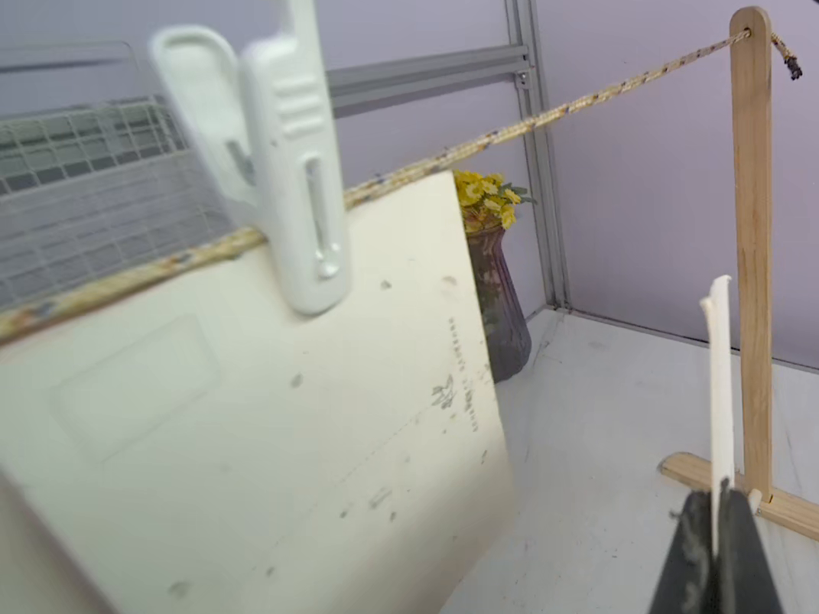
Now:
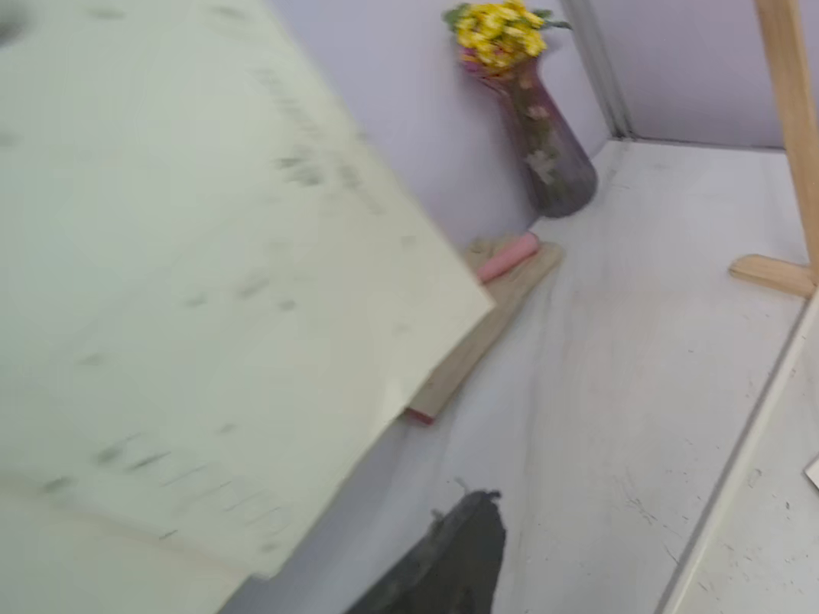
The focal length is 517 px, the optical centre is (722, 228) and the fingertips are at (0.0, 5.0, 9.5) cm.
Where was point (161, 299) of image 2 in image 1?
[325, 513]
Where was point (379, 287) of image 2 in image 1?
[453, 498]
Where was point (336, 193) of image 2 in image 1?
[456, 414]
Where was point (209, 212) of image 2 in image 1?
[380, 433]
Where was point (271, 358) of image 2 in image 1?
[368, 569]
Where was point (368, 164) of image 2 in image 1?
[481, 389]
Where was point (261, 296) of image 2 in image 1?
[382, 507]
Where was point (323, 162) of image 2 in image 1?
[457, 389]
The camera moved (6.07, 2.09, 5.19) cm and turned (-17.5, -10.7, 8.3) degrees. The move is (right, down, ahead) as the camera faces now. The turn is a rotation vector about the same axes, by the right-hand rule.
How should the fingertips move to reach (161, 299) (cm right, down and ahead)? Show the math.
Match in image 1: (325, 513)
Lens distortion: small
Without the rotation = (325, 513) rotated by (17.5, 10.7, -8.3) degrees = (518, 350)
Disparity in x = 518 - 161 = 357 px
Pixels from centre = 518 - 722 = -204 px
Depth = (focal length × move right - pixels from centre × move ahead) / disparity = (517 × 6.07 - (-204) × 5.19) / 357 = (3138.19 - (-1058.76)) / 357 = 4196.95 / 357 = 11.8 cm
Right of the camera ≈ -12.9 cm
Down from the camera ≈ 1.5 cm
Offset = (right, down, depth) - fingertips = (-12.9, 1.5, 11.8) - (0.0, 5.0, 9.5) = (-12.9, -3.5, 2.3) cm
Is that point where the fingertips would close? no
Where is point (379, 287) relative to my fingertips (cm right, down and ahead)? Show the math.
Match in image 1: (453, 498)
Lens distortion: small
Without the rotation = (453, 498) rotated by (17.5, 10.7, -8.3) degrees = (610, 332)
Disparity in x = 610 - 379 = 231 px
Pixels from centre = 610 - 722 = -112 px
Depth = (focal length × move right - pixels from centre × move ahead) / disparity = (517 × 6.07 - (-112) × 5.19) / 231 = (3138.19 - (-581.28)) / 231 = 3719.47 / 231 = 16.1 cm
Right of the camera = (x - centre x) × depth / focal length = (379 - 722) × 16.1 / 517 = -10.7 cm
Down from the camera = (y - centre y) × depth / focal length = (287 - 228) × 16.1 / 517 = 1.8 cm
Offset = (right, down, depth) - fingertips = (-10.7, 1.8, 16.1) - (0.0, 5.0, 9.5) = (-10.7, -3.2, 6.6) cm
Is that point where the fingertips would close? no
